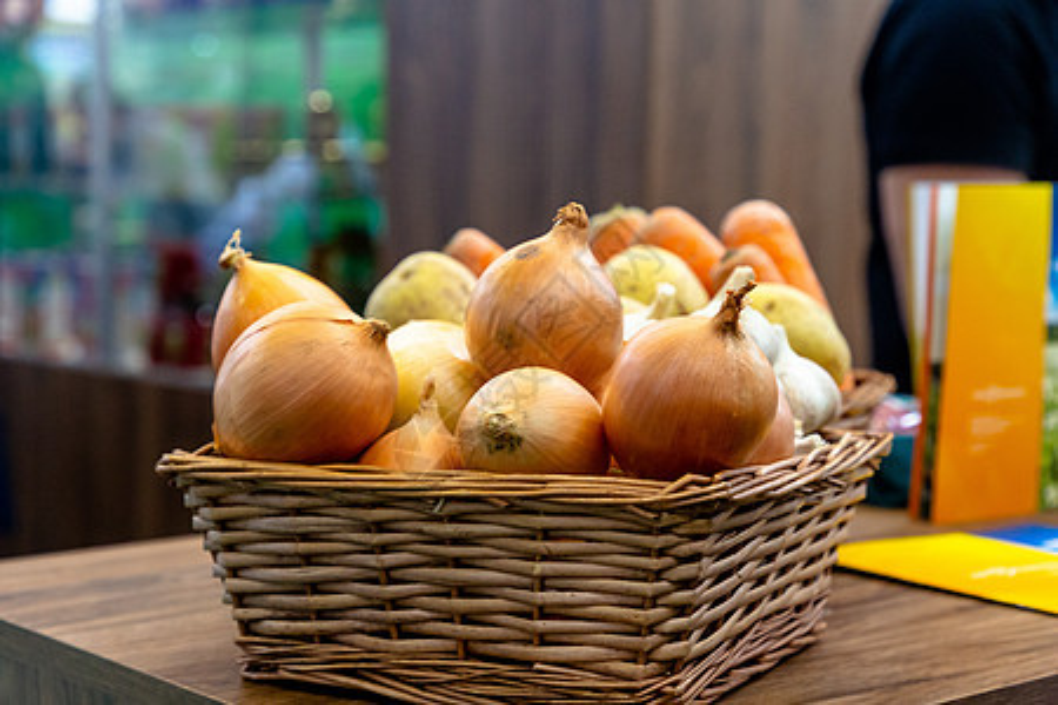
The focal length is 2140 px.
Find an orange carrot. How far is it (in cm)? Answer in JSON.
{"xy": [774, 243], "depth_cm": 142.3}
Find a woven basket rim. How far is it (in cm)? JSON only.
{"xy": [537, 487], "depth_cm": 94.0}
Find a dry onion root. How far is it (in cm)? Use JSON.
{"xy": [690, 395], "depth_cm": 95.5}
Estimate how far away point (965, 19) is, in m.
1.85
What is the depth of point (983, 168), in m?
1.88
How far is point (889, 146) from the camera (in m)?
1.94
